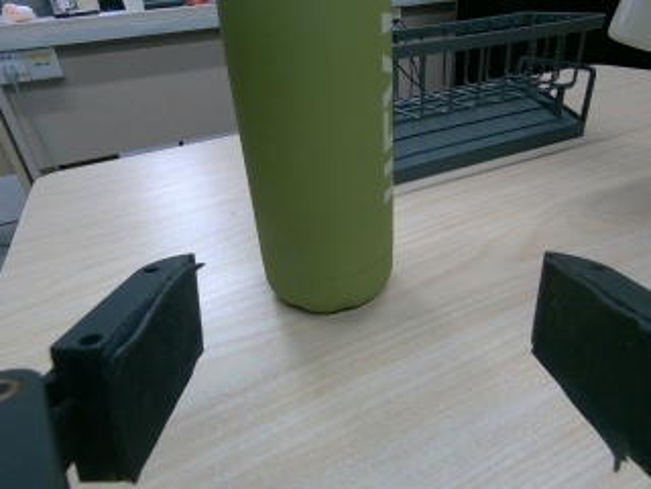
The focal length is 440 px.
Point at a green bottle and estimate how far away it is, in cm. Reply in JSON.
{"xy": [308, 45], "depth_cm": 16.1}
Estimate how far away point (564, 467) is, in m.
0.151
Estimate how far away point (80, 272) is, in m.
0.285
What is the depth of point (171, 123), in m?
1.554
